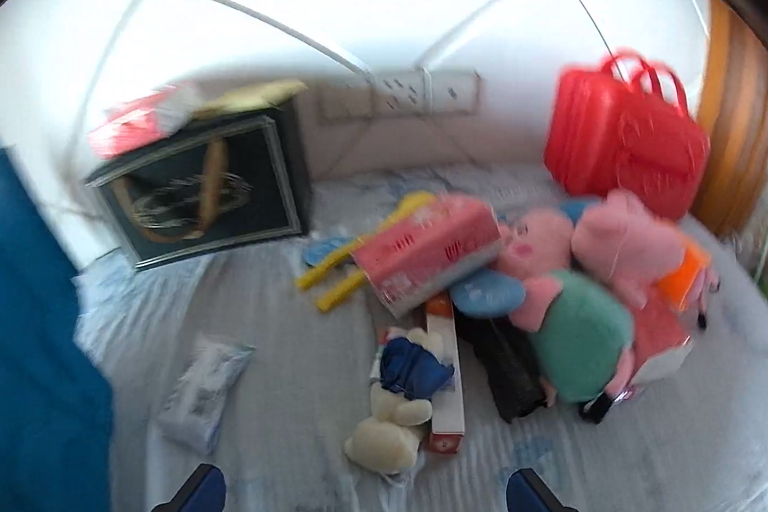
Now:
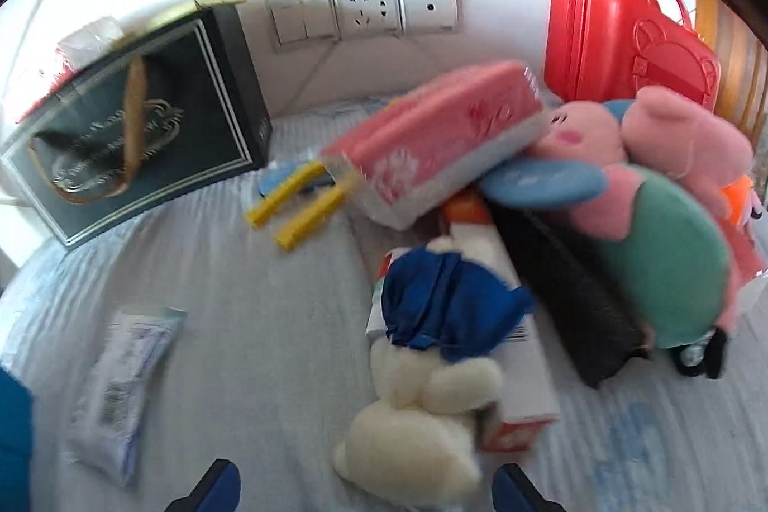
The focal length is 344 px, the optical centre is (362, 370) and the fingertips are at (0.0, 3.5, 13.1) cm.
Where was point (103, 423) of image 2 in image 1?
[194, 414]
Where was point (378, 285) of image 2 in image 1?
[380, 349]
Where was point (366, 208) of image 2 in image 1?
[377, 296]
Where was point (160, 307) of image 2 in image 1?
[235, 340]
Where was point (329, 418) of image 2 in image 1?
[344, 423]
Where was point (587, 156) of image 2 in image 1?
[529, 268]
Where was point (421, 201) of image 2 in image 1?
[411, 302]
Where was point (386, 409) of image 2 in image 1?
[375, 421]
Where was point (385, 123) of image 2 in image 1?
[393, 249]
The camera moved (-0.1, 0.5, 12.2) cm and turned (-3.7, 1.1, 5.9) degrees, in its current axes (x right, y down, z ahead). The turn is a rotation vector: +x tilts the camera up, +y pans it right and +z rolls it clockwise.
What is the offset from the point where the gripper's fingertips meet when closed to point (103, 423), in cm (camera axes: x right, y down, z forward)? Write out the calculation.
In image 1: (194, 414)
Lens distortion: too large to triangulate
Depth by eye ≈ 15.3 cm
Right of the camera ≈ -14.7 cm
Down from the camera ≈ 3.0 cm
Offset = (right, down, depth) − fingertips = (-14.7, 3.0, 15.3) − (0.0, 3.5, 13.1) = (-14.7, -0.5, 2.2) cm
Between the fingers? no
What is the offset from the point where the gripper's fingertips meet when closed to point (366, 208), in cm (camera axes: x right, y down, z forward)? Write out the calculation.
In image 1: (377, 296)
Lens distortion: too large to triangulate
Depth by eye ≈ 18.4 cm
Right of the camera ≈ 0.2 cm
Down from the camera ≈ -9.4 cm
Offset = (right, down, depth) − fingertips = (0.2, -9.4, 18.4) − (0.0, 3.5, 13.1) = (0.2, -12.9, 5.3) cm
Between the fingers? no
